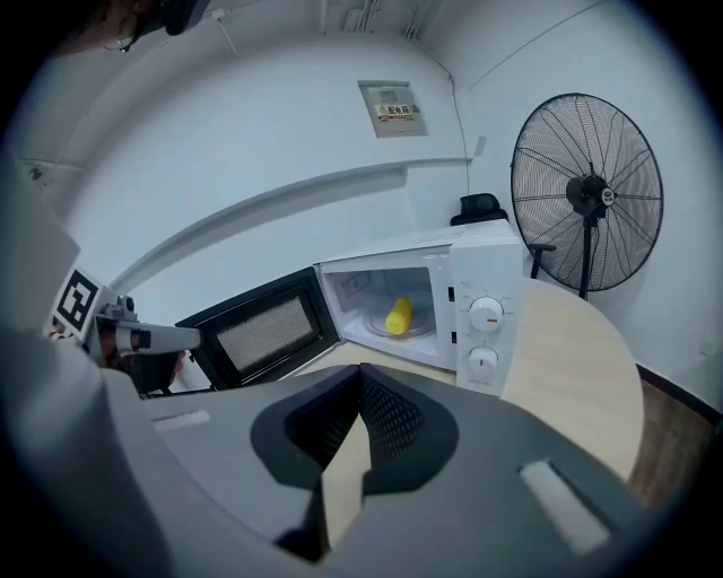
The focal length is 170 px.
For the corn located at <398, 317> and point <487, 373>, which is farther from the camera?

the corn located at <398, 317>

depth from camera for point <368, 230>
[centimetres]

127.2 cm

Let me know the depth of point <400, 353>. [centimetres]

36.3 cm

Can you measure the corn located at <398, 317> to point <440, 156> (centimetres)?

141.5 cm

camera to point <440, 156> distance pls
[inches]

43.2 in

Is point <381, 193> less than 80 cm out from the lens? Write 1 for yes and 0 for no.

0

